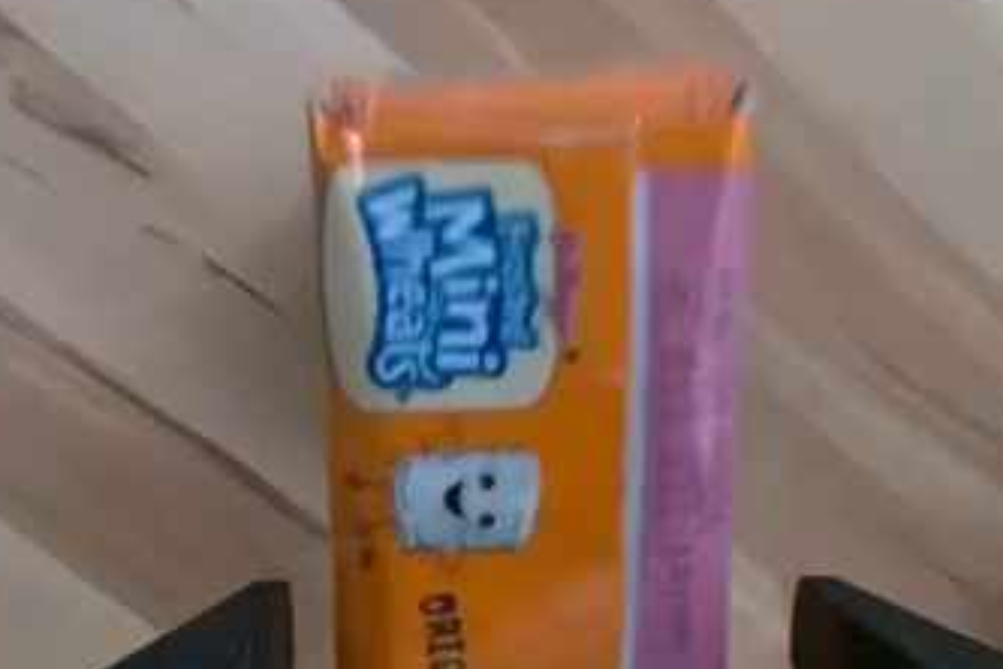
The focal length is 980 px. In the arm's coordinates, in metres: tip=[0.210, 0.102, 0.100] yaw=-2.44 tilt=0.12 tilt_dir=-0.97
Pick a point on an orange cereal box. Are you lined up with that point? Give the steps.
Orange cereal box: pixel (528, 423)
Where the gripper would land: (557, 615)
Gap right in the picture ≈ -0.004 m
Gap up in the picture ≈ 0.024 m
Picture right, in the arm's axes = (cos(yaw), sin(yaw)) = (cos(-2.44), sin(-2.44)) = (-0.764, -0.645)
Picture up, in the arm's axes = (-sin(yaw), cos(yaw)) = (0.645, -0.764)
Move = gap right × picture right + gap up × picture up = -0.004 × (-0.764, -0.645) + 0.024 × (0.645, -0.764) = (0.019, -0.016) m
Goal = tip + move = (0.210, 0.102) + (0.019, -0.016) = (0.229, 0.086) m
Distance to move = √(0.019² + (-0.016)²) = 0.025 m
Lined up (within 0.02 m)? 0.025 ≥ 0.02, so no
